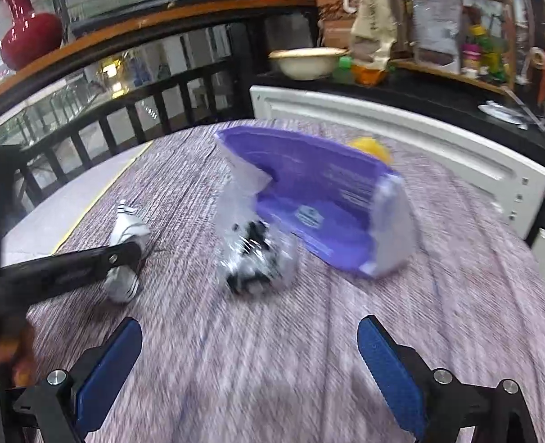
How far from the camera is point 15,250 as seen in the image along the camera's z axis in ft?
0.971

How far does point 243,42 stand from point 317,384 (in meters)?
1.373

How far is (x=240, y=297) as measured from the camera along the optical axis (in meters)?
0.196

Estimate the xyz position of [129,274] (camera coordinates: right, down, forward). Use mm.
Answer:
(-119, 43, 206)

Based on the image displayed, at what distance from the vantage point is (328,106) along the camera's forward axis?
0.586m

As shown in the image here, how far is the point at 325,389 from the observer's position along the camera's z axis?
0.136 metres

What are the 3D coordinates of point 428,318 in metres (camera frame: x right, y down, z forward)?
(0.108, 0.063, 0.160)

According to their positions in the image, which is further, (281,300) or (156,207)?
(156,207)

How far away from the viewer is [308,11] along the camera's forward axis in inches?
30.95

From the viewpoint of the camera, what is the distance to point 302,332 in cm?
16.8

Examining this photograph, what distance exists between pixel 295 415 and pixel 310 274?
0.105m

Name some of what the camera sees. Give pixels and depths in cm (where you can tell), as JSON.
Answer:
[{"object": "white wrapper", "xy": [126, 232], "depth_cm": 22.1}, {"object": "purple pouch", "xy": [322, 205], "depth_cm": 22.0}, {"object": "white cabinet", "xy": [407, 133], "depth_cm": 47.6}, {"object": "clear bag", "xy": [251, 249]}]

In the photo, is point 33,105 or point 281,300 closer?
point 281,300

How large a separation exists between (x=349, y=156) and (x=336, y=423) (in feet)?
0.497

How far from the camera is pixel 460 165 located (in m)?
0.415

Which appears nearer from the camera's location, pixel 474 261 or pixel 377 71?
pixel 474 261

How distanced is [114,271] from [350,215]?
193mm

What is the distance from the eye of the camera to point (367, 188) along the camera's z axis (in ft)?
0.539
